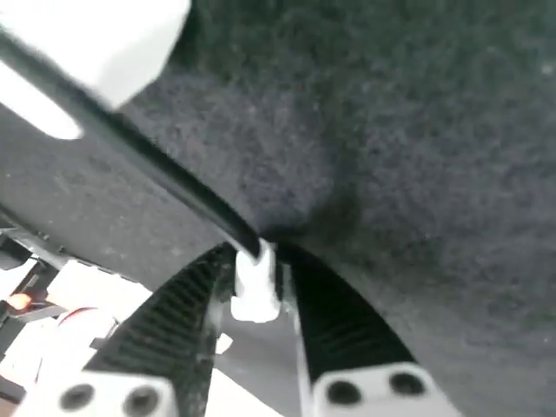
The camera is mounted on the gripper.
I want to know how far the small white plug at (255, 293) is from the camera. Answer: 11.9 cm
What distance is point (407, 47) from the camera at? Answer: 6.4 cm
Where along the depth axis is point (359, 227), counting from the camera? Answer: 10.4 cm
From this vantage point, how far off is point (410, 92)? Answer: 6.9 cm
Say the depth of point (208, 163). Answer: 10.9 cm
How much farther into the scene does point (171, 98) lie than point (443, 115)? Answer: 2.4 cm
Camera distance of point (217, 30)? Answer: 7.5 cm
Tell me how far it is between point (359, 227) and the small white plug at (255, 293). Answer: 3.8 cm
